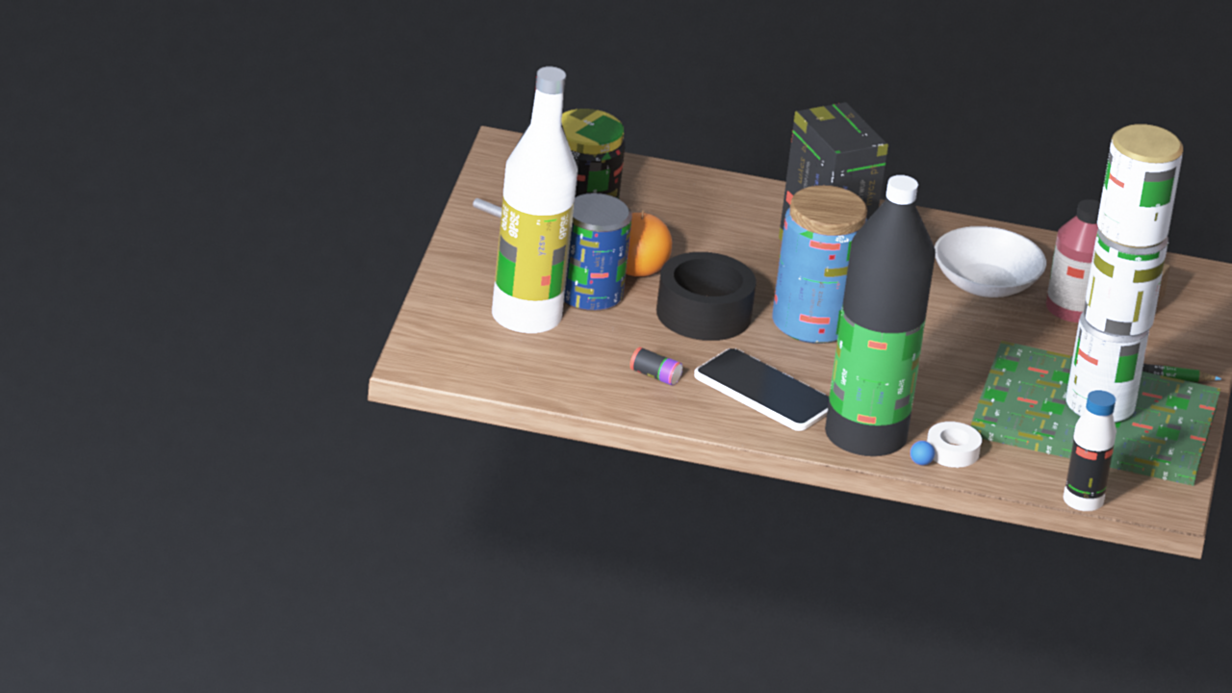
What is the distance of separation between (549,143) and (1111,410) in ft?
2.161

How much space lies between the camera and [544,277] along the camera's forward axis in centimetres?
551.3

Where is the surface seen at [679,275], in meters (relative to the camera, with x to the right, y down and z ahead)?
(0.069, -0.077, 5.612)

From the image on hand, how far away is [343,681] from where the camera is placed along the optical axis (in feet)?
19.821

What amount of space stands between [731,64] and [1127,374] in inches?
78.30

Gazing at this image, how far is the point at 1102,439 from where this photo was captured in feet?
17.448

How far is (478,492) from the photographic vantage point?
20.971 ft

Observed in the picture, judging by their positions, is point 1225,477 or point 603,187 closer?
point 603,187

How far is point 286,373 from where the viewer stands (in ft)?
21.559

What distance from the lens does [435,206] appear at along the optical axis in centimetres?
694.4

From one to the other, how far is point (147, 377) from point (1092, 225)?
4.757 ft

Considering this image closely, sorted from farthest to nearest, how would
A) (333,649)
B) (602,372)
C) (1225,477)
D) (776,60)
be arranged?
(776,60) → (1225,477) → (333,649) → (602,372)

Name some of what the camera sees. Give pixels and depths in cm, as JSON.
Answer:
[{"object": "can", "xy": [1140, 186], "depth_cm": 530.7}]

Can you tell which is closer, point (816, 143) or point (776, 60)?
point (816, 143)

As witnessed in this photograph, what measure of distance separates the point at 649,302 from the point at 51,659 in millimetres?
905

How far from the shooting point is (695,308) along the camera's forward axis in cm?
554.8

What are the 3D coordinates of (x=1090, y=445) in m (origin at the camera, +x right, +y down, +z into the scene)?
(0.491, 0.102, 5.322)

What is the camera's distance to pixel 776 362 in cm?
554.6
